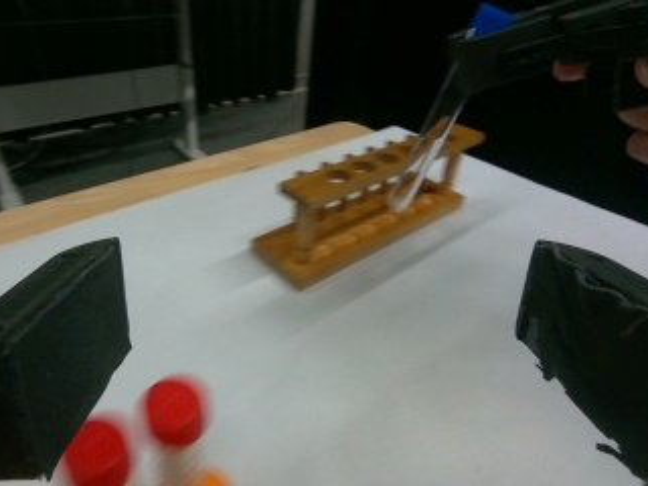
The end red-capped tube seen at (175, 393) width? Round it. 2 cm
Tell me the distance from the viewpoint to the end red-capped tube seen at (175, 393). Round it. 14 cm
